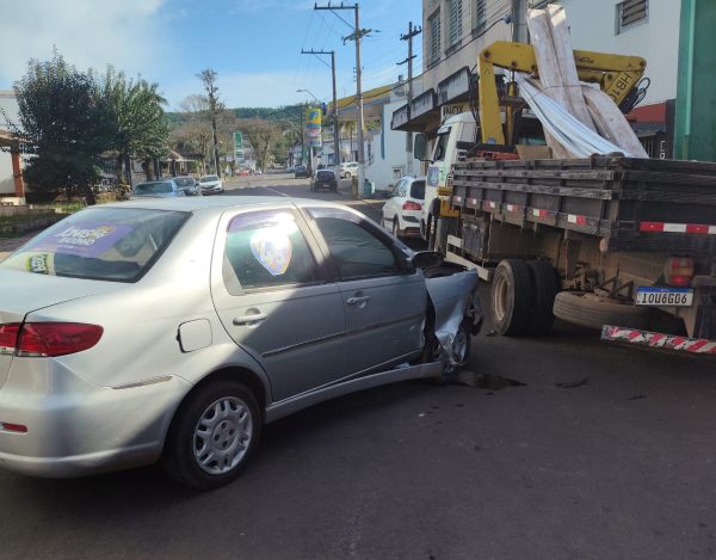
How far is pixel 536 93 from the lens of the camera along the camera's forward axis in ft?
27.1

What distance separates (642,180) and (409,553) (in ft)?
9.65

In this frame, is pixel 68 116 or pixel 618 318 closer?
pixel 618 318

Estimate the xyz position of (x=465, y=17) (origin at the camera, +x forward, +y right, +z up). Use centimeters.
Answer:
(2464, 414, 1007)

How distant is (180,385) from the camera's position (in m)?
3.25

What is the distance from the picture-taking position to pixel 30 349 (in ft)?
9.70

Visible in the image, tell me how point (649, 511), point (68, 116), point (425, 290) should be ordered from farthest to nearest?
point (68, 116) > point (425, 290) > point (649, 511)

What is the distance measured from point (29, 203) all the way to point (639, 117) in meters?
25.9

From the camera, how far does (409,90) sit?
32594 mm

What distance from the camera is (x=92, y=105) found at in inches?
1017

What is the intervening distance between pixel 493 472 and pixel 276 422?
1611mm

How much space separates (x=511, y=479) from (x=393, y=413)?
3.97 ft

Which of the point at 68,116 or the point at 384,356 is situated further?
the point at 68,116

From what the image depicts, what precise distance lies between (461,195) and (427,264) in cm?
395

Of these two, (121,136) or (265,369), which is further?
(121,136)

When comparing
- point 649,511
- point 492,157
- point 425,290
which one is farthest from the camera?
point 492,157

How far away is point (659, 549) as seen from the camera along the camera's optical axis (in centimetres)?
294

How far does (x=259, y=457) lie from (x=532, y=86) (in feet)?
21.7

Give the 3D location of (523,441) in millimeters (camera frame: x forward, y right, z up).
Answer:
(4141, 1066, -1039)

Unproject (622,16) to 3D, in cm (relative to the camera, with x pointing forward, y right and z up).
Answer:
(1389, 572, 570)

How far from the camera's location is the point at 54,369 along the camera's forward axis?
115 inches

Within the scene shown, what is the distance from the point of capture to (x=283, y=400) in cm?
390

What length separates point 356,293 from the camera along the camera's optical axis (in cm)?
435
